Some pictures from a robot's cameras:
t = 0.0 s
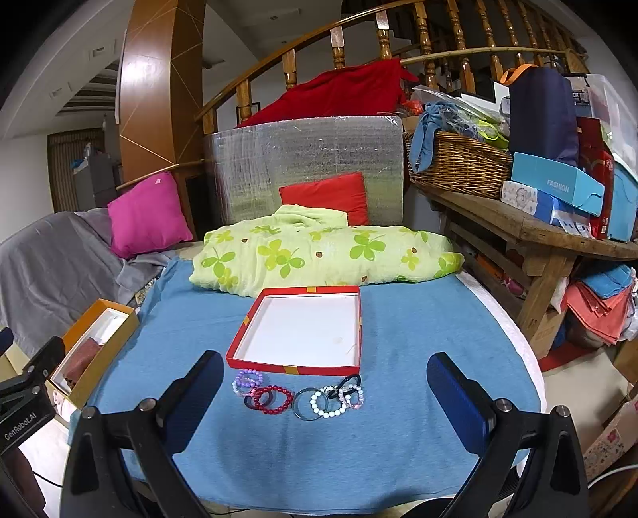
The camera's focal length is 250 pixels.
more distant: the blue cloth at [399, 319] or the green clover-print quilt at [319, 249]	the green clover-print quilt
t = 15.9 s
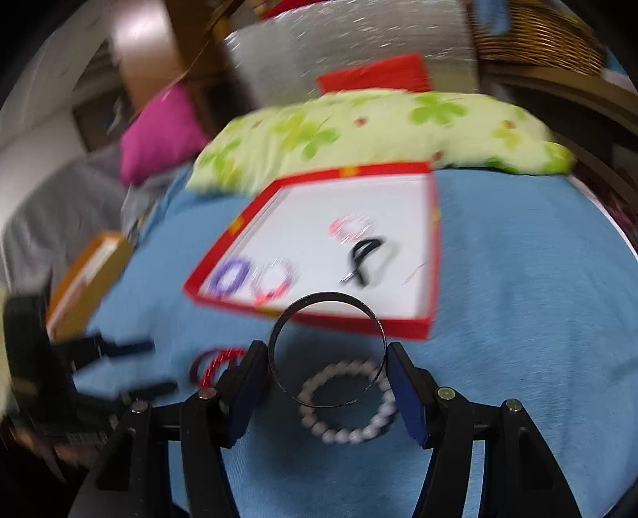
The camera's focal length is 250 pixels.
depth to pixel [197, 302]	10.6in
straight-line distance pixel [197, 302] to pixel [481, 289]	12.0in
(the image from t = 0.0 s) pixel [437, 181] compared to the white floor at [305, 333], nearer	the white floor at [305, 333]
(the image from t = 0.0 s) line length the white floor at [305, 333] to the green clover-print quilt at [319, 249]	10.5in
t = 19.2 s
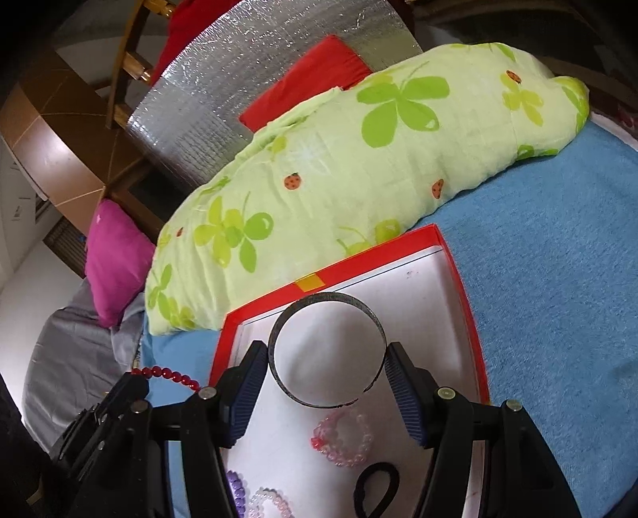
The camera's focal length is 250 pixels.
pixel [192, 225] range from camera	13.4in
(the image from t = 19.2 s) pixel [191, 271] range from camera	12.8in
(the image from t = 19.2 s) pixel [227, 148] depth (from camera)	29.5in
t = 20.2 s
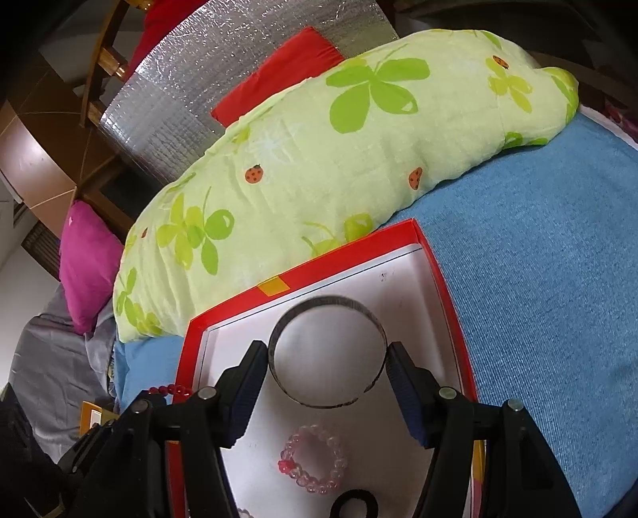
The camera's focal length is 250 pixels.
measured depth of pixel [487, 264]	5.4in
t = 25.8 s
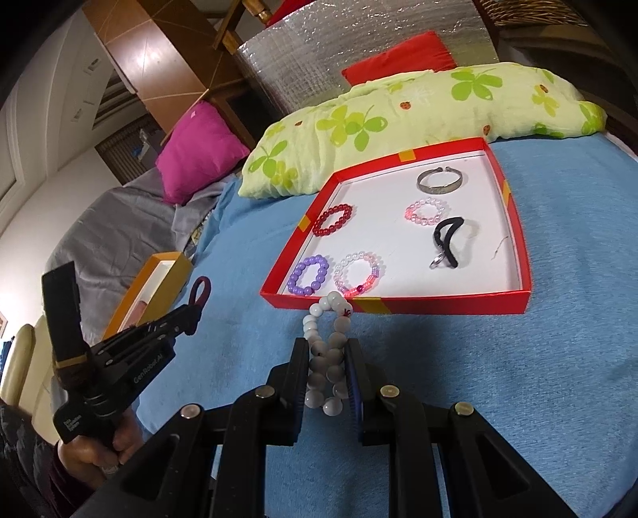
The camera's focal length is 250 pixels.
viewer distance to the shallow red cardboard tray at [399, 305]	7.3in
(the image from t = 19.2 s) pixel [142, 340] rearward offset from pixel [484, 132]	14.4in
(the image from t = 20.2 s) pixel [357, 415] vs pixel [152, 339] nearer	pixel [357, 415]
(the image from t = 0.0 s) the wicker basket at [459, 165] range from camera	27.1in
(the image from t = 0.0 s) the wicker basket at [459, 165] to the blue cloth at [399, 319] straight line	23.0in
